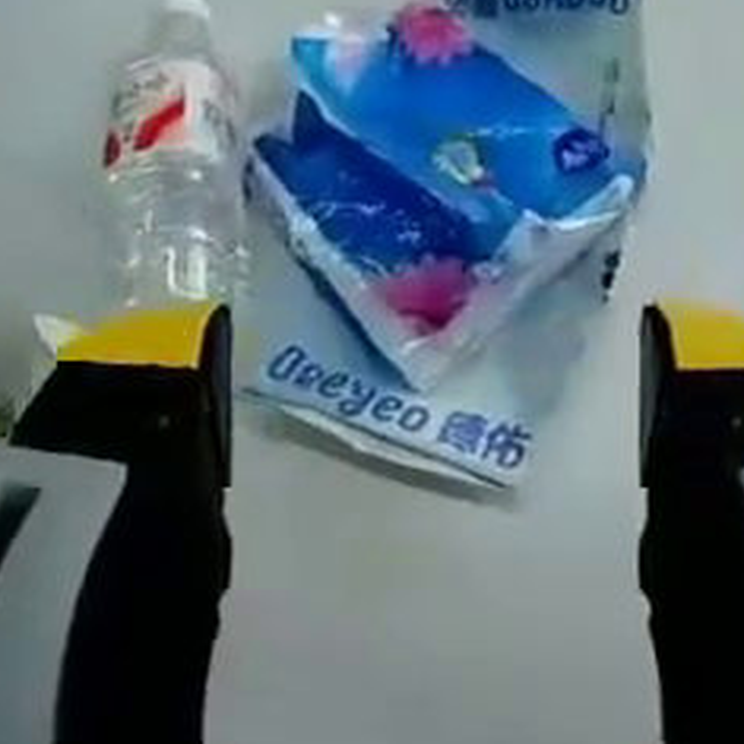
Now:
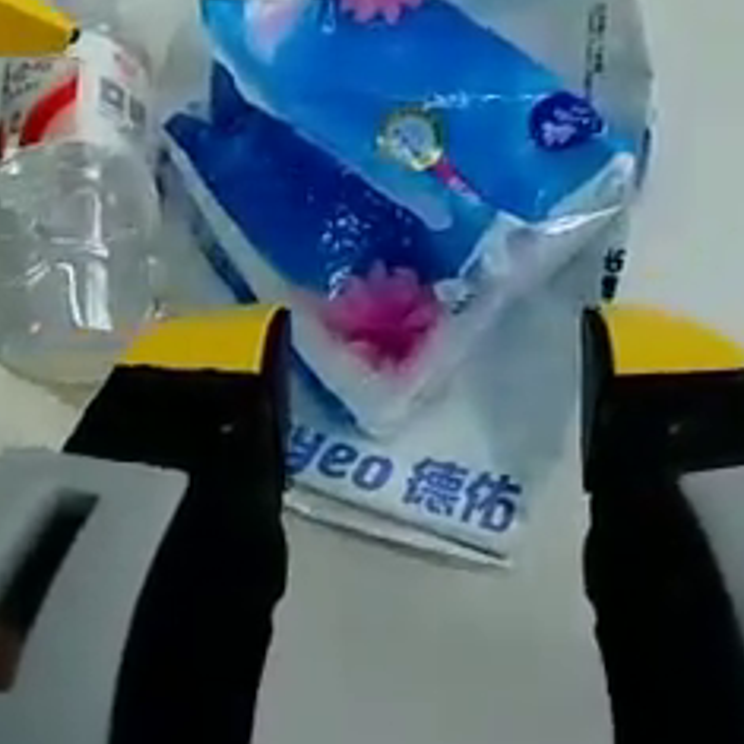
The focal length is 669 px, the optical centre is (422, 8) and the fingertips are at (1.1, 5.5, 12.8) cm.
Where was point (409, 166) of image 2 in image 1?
[457, 179]
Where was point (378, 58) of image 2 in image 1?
[435, 95]
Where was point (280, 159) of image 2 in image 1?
[352, 170]
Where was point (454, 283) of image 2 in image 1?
[488, 264]
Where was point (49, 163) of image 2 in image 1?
[153, 166]
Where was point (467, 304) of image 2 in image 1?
[497, 281]
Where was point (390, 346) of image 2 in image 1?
[435, 318]
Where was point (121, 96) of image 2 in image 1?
[219, 116]
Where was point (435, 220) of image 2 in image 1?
[477, 216]
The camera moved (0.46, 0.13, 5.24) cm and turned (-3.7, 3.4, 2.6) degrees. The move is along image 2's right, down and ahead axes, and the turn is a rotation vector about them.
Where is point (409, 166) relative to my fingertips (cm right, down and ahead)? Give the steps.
Match in image 1: (457, 179)
Lens distortion: small
Without the rotation = (457, 179) rotated by (3.7, -3.4, -2.6) degrees = (424, 133)
Disparity in y = 133 - 166 = -33 px
Pixels from centre = 133 - 8 = 125 px
Depth = (focal length * move down - pixels from centre * move ahead) / disparity = (669 * 0.13 - 125 * 5.24) / (-33) = (86.97 - 655) / (-33) = -568.03 / (-33) = 17.2 cm
Right of the camera = (x - centre x) * depth / focal length = (409 - 422) * 17.2 / 669 = -0.3 cm
Down from the camera = (y - centre y) * depth / focal length = (166 - 8) * 17.2 / 669 = 4.1 cm
From the fingertips = (right, down, depth) - fingertips = (-0.3, 4.1, 17.2) - (1.1, 5.5, 12.8) = (-1.4, -1.4, 4.4) cm
If I closed now, would that point be between the fingertips? no
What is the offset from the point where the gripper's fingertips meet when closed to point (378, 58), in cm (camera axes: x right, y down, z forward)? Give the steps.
Match in image 1: (435, 95)
Lens distortion: small
Without the rotation = (435, 95) rotated by (3.7, -3.4, -2.6) degrees = (398, 52)
Disparity in x = 398 - 378 = 20 px
Pixels from centre = 398 - 422 = -24 px
Depth = (focal length * move right - pixels from centre * move ahead) / disparity = (669 * 0.46 - (-24) * 5.24) / 20 = (307.74 - (-125.76)) / 20 = 433.5 / 20 = 21.7 cm
Right of the camera = (x - centre x) * depth / focal length = (378 - 422) * 21.7 / 669 = -1.4 cm
Down from the camera = (y - centre y) * depth / focal length = (58 - 8) * 21.7 / 669 = 1.6 cm
From the fingertips = (right, down, depth) - fingertips = (-1.4, 1.6, 21.7) - (1.1, 5.5, 12.8) = (-2.5, -3.9, 8.9) cm
If I closed now, would that point be between the fingertips? no
